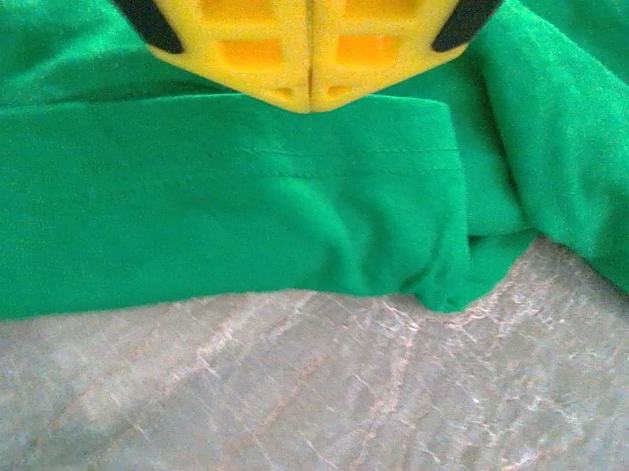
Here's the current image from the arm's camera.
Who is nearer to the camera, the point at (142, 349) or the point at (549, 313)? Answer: the point at (142, 349)
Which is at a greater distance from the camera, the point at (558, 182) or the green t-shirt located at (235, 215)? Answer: the point at (558, 182)
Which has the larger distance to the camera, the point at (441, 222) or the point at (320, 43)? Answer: the point at (441, 222)
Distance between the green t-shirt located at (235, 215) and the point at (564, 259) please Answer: about 153 mm
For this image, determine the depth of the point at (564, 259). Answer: about 173 mm
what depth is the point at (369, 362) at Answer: about 139 mm
